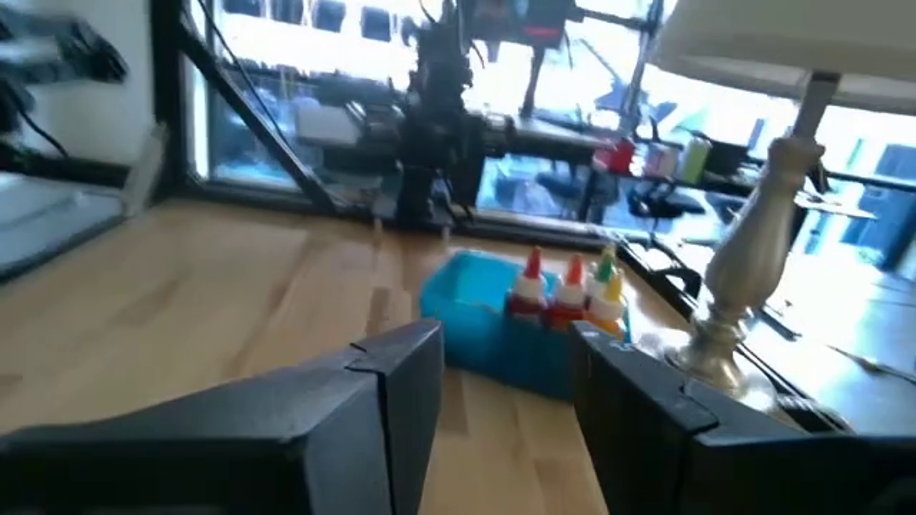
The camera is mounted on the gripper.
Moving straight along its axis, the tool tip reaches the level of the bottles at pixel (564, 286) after 0.252 metres.
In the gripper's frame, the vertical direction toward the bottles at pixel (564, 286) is down.
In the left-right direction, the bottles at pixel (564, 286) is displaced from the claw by 0.068 metres right.
